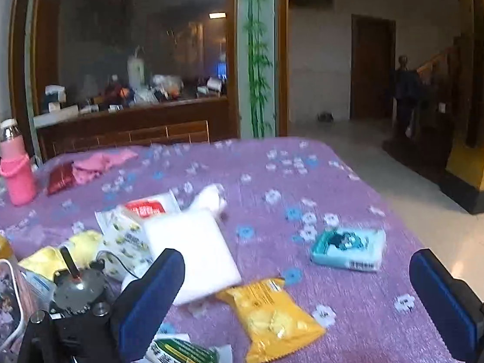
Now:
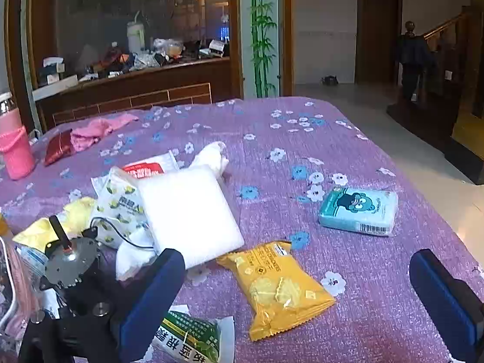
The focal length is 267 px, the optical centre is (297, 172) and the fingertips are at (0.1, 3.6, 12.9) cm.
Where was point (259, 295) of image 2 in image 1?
[255, 326]
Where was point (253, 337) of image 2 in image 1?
out of view
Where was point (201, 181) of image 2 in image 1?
[201, 222]
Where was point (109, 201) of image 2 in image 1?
[115, 237]
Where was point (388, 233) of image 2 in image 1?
[376, 269]
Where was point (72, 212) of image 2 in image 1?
[78, 244]
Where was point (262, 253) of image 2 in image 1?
[257, 289]
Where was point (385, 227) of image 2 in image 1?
[373, 263]
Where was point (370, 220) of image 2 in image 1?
[358, 258]
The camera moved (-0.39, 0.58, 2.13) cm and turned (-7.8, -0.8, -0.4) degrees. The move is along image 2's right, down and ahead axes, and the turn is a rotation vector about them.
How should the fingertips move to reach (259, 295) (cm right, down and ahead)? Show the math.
Match in image 1: (255, 326)
Lens distortion: too large to triangulate
Estimated depth ≈ 16.6 cm
Right of the camera ≈ -2.6 cm
Down from the camera ≈ 8.4 cm
Offset = (right, down, depth) - fingertips = (-2.6, 8.4, 16.6) - (0.1, 3.6, 12.9) = (-2.7, 4.8, 3.7) cm
Between the fingers? no
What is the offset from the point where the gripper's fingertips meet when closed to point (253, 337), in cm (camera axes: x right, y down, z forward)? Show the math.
Match in image 1: out of view, so can't triangulate
Estimated depth ≈ 15.0 cm
Right of the camera ≈ -2.9 cm
Down from the camera ≈ 10.9 cm
Offset = (right, down, depth) - fingertips = (-2.9, 10.9, 15.0) - (0.1, 3.6, 12.9) = (-3.0, 7.3, 2.1) cm
Between the fingers? no
